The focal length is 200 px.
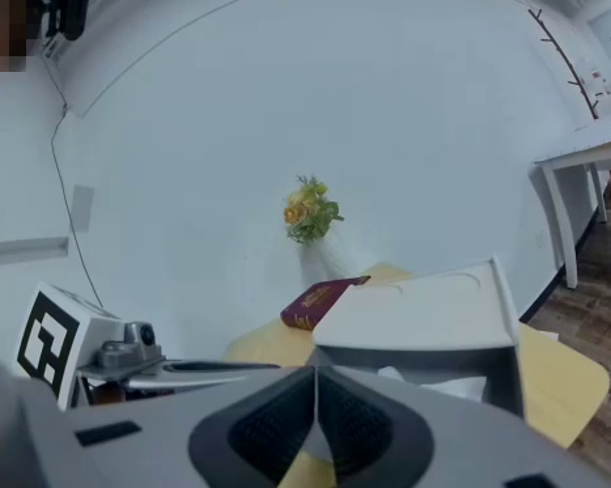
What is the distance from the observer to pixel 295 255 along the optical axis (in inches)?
24.24

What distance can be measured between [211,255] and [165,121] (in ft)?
1.82

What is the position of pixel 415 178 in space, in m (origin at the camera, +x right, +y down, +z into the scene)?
(0.367, -0.229, 0.609)

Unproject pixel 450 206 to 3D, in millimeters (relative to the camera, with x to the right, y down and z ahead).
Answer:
(513, -148, 609)

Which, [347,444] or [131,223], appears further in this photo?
[131,223]

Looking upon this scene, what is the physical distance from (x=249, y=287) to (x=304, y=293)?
187 millimetres

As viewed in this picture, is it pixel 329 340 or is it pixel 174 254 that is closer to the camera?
pixel 329 340

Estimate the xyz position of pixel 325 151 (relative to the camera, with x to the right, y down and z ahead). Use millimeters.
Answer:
(61, -298, 611)

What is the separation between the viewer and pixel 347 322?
256mm

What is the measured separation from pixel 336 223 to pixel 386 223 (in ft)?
0.60

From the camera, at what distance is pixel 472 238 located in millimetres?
609

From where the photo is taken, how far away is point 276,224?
2.016 feet

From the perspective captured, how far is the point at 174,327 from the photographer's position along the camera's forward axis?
24.44 inches

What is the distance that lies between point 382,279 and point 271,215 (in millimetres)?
377

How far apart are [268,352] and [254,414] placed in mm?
427

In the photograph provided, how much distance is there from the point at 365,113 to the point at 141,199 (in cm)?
84.6

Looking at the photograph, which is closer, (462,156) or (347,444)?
(347,444)

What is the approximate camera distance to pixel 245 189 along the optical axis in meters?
0.61

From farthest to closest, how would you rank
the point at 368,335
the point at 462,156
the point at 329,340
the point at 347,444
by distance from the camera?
the point at 462,156, the point at 329,340, the point at 368,335, the point at 347,444

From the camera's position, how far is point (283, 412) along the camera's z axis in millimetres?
68

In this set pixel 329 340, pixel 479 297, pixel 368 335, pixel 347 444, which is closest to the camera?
pixel 347 444

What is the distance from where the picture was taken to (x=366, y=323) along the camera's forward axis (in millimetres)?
233

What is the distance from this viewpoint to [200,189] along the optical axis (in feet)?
2.01
